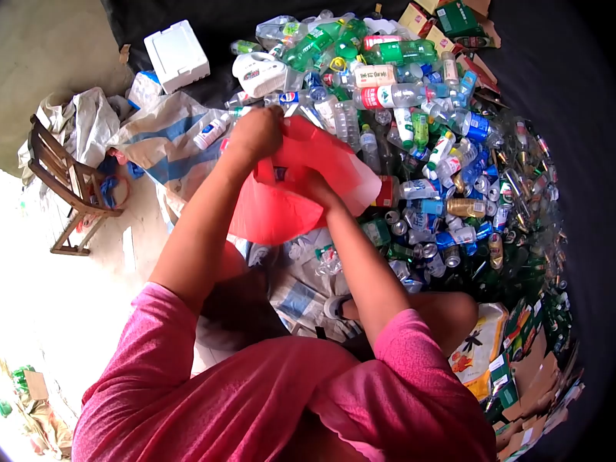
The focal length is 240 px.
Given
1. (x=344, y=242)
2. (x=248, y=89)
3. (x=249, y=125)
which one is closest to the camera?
(x=249, y=125)

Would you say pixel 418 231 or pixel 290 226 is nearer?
pixel 290 226

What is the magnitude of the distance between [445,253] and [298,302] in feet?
1.94

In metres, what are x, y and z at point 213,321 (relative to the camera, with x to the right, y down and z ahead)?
(-0.167, 0.167, 0.385)

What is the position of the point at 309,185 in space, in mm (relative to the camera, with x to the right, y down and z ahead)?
(4, -92, 471)

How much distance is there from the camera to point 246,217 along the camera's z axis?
65.2cm

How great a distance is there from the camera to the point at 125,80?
2.597ft

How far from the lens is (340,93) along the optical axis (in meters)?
0.84

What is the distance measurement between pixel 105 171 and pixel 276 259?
3.170 feet

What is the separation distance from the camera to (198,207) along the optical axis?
29.8cm

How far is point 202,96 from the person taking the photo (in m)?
0.91

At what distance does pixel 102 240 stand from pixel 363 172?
1.17 metres

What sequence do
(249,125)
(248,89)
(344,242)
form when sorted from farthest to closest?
(248,89), (344,242), (249,125)

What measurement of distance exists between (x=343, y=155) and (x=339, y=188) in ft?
0.33

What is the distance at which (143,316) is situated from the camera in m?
0.23

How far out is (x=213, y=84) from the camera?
0.89 m

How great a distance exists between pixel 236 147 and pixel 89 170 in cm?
100.0

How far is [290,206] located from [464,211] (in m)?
0.70

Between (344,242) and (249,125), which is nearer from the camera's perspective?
(249,125)

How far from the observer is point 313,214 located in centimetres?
43.3

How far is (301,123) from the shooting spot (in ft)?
1.31

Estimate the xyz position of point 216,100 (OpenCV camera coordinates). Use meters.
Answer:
(-0.418, -0.614, 0.931)

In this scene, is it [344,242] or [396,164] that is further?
[396,164]
